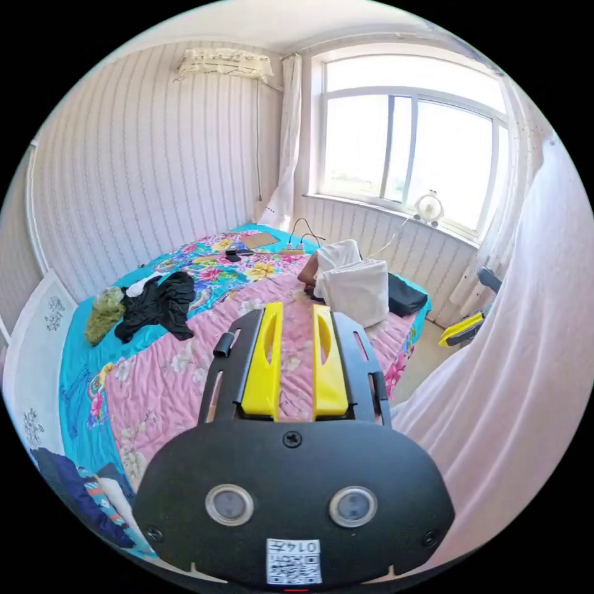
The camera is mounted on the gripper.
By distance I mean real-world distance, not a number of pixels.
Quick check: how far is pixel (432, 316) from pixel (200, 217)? 355 centimetres.
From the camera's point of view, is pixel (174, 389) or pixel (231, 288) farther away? Pixel (231, 288).
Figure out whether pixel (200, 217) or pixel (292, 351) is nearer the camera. Pixel (292, 351).
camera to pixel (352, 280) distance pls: 92 centimetres.
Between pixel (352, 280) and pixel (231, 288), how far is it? 93 centimetres.
